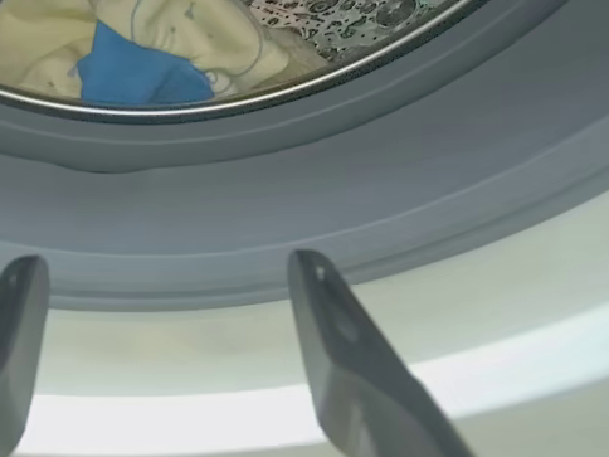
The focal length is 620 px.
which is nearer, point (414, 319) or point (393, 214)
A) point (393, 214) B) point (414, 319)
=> A) point (393, 214)
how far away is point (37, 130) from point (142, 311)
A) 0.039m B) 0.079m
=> B) 0.079m
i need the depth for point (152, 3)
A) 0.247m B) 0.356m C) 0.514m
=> A) 0.247m
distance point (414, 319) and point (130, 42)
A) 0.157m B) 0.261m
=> A) 0.157m
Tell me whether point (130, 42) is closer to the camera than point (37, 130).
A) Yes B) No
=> B) No
